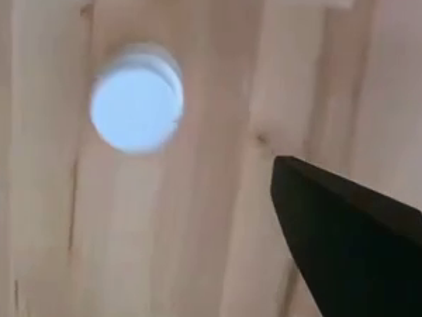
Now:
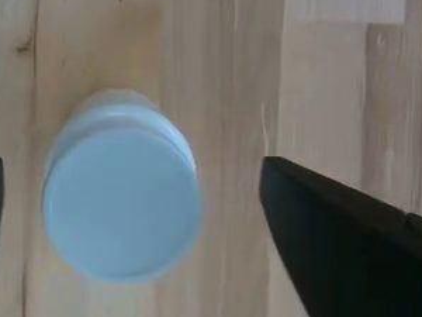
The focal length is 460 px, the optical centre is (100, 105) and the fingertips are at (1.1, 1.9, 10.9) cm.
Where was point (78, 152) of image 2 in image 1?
[114, 81]
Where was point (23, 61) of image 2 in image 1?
[84, 19]
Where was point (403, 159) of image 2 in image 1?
[343, 102]
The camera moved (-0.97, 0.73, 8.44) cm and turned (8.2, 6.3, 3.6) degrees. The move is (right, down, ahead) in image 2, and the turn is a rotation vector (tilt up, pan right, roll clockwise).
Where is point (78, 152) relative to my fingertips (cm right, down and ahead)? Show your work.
Same point in image 1: (114, 81)
Lens distortion: small, but there's too little parallax to triangulate reliably
Estimated depth ≈ 10.0 cm
Right of the camera = (x − centre x) × depth / focal length = (78 − 100) × 10.0 / 460 = -0.5 cm
Down from the camera = (y − centre y) × depth / focal length = (152 − 105) × 10.0 / 460 = 1.0 cm
Offset = (right, down, depth) − fingertips = (-0.5, 1.0, 10.0) − (1.1, 1.9, 10.9) = (-1.6, -0.9, -0.9) cm
Between the fingers? maybe
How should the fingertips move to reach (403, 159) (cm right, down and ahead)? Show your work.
Same point in image 1: (343, 102)
Lens distortion: small
Corrected for the turn = (343, 102) rotated by (-8.2, -6.3, -3.6) degrees = (284, 154)
Disparity in x = 284 − 403 = -119 px
Pixels from centre = 284 − 100 = 184 px
Depth = (focal length × move right − pixels from centre × move ahead) / disparity = (460 × (-0.97) − 184 × 8.44) / (-119) = (-446.2 − 1552.96) / (-119) = -1999.16 / (-119) = 16.8 cm
Right of the camera = (x − centre x) × depth / focal length = (403 − 100) × 16.8 / 460 = 11.1 cm
Down from the camera = (y − centre y) × depth / focal length = (159 − 105) × 16.8 / 460 = 2.0 cm
Offset = (right, down, depth) − fingertips = (11.1, 2.0, 16.8) − (1.1, 1.9, 10.9) = (10.0, 0.1, 5.9) cm
Between the fingers? no
